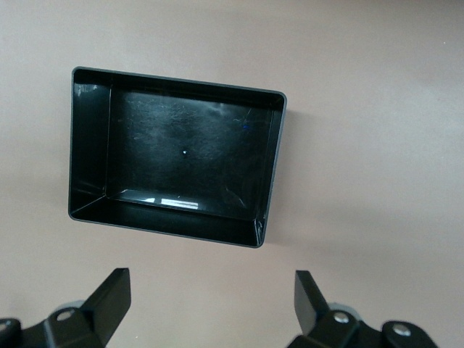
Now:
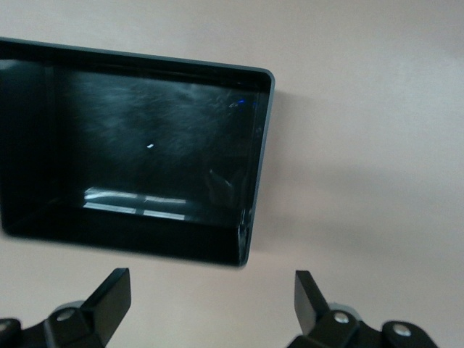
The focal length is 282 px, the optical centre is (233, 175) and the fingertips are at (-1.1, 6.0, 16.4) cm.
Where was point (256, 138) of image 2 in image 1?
[270, 148]
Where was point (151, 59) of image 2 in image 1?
[191, 82]
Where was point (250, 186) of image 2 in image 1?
[265, 187]
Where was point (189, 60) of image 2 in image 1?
[220, 84]
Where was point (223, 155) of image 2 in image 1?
[243, 160]
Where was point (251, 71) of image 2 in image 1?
[270, 93]
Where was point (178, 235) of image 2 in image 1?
[206, 223]
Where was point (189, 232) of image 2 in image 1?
[214, 221]
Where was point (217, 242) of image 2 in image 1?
[238, 229]
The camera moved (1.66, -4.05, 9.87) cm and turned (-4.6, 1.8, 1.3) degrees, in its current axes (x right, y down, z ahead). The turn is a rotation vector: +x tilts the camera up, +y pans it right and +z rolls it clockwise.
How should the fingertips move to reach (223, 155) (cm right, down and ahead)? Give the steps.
In image 1: (243, 160)
Lens distortion: small
Without the rotation = (243, 160) rotated by (4.6, -1.8, -1.3) degrees = (234, 137)
Disparity in y = 137 − 155 = -18 px
Pixels from centre = 137 − 175 = -38 px
Depth = (focal length × move down − pixels from centre × move ahead) / disparity = (282 × (-4.05) − (-38) × 9.87) / (-18) = (-1142.1 − (-375.06)) / (-18) = -767.04 / (-18) = 42.6 cm
Right of the camera = (x − centre x) × depth / focal length = (223 − 233) × 42.6 / 282 = -1.5 cm
Down from the camera = (y − centre y) × depth / focal length = (155 − 175) × 42.6 / 282 = -3.0 cm
From the fingertips = (right, down, depth) − fingertips = (-1.5, -3.0, 42.6) − (-1.1, 6.0, 16.4) = (-0.4, -9.0, 26.2) cm
Would closing now pinch that exact spot? no
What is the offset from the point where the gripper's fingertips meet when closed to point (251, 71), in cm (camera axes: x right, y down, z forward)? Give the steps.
In image 1: (270, 93)
Lens distortion: small
Without the rotation = (270, 93) rotated by (4.6, -1.8, -1.3) degrees = (260, 67)
Disparity in x = 260 − 251 = 9 px, too small to triangulate
Depth ≈ 30.7 cm
Right of the camera = (x − centre x) × depth / focal length = (251 − 233) × 30.7 / 282 = 2.0 cm
Down from the camera = (y − centre y) × depth / focal length = (71 − 175) × 30.7 / 282 = -11.3 cm
From the fingertips = (right, down, depth) − fingertips = (2.0, -11.3, 30.7) − (-1.1, 6.0, 16.4) = (3.1, -17.3, 14.3) cm
Would closing now pinch that exact spot? no
